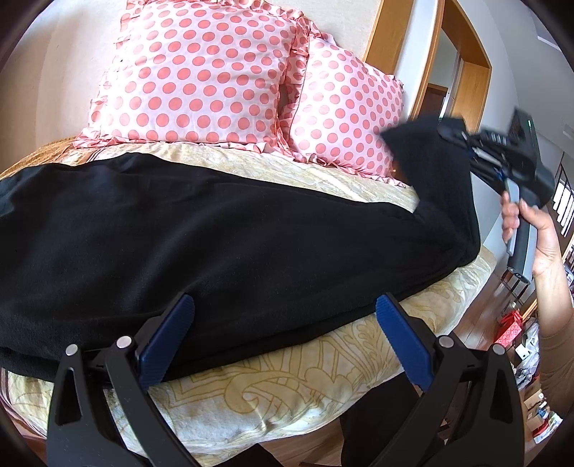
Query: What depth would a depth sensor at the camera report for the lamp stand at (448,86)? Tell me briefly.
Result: This photo doesn't show any lamp stand.
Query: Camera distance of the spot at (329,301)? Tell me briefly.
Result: Somewhere near 141 mm.
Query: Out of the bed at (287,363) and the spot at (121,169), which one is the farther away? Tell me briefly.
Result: The spot at (121,169) is further.
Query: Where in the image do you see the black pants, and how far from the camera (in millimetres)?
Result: (201,234), 158 mm
